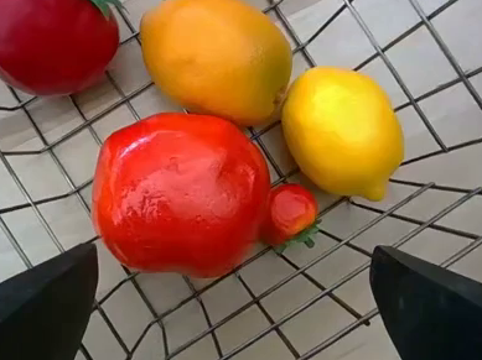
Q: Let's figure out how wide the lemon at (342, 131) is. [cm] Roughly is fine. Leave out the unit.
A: 5
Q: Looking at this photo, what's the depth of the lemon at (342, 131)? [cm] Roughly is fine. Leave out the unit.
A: 18
